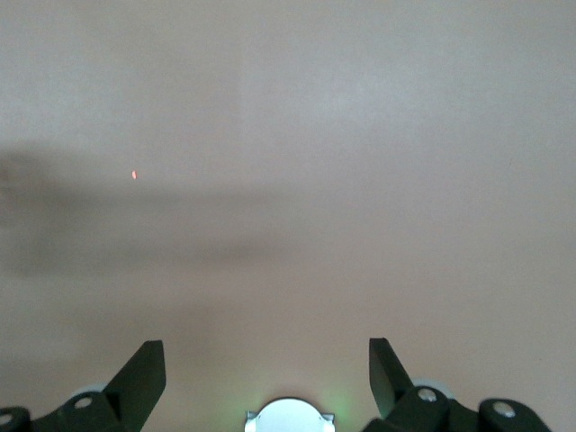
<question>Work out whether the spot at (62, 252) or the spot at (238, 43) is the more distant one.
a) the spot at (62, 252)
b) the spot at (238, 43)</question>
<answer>a)</answer>
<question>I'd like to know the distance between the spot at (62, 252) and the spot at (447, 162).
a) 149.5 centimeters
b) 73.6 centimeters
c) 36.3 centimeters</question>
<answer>b)</answer>
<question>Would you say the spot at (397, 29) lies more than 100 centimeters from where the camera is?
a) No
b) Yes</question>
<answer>a)</answer>
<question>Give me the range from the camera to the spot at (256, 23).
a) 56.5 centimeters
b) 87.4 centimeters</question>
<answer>a)</answer>
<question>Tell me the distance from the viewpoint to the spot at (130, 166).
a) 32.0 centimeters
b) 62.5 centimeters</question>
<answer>b)</answer>
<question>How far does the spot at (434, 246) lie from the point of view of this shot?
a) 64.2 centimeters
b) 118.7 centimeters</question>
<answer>a)</answer>
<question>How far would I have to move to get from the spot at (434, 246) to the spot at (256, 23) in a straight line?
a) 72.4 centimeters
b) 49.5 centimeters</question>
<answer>b)</answer>
